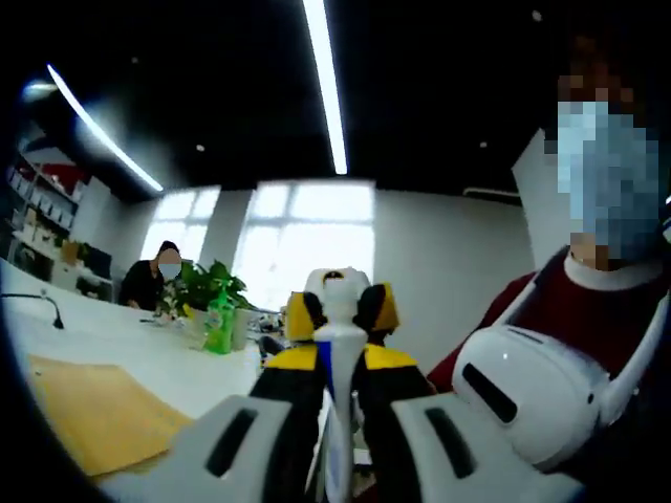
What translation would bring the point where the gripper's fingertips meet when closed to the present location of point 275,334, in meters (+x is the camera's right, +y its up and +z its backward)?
(-0.366, -0.421, -0.984)

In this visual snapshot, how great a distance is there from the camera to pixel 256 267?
2578 mm

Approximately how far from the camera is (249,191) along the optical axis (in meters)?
2.99

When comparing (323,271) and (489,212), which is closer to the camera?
(323,271)

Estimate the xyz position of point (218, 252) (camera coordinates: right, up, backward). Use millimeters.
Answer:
(-1697, -36, -2683)

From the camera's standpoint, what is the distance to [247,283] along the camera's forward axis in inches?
98.98

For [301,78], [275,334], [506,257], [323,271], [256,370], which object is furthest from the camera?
[506,257]

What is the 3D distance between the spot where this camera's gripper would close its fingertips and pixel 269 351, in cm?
72.4

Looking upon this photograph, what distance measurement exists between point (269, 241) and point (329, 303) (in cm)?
274.0

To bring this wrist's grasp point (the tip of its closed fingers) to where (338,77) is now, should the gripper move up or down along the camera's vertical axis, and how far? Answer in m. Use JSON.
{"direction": "up", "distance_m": 1.387}

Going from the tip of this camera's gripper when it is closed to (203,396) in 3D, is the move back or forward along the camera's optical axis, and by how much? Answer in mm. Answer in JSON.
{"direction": "forward", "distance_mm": 147}

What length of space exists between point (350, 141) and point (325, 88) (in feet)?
3.58

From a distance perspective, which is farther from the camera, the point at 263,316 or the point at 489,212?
the point at 489,212

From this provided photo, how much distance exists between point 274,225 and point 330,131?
4.673 ft

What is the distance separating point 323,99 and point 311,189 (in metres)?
1.46

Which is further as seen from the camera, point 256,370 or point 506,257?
point 506,257

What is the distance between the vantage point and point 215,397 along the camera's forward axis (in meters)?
0.28

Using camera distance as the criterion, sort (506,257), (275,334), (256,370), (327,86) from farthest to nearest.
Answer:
(506,257) → (327,86) → (275,334) → (256,370)

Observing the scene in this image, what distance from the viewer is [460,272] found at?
227.3 centimetres

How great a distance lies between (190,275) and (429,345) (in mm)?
2232

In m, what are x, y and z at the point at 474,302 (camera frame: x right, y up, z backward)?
(1.517, -0.607, -2.136)

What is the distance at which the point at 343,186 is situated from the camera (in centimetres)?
284.7

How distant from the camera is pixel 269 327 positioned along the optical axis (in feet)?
3.63

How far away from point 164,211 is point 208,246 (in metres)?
1.68

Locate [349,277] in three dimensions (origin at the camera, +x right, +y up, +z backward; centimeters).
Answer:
(0.8, -3.1, -24.4)

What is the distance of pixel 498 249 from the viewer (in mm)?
2293

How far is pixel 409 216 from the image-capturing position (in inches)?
102.04
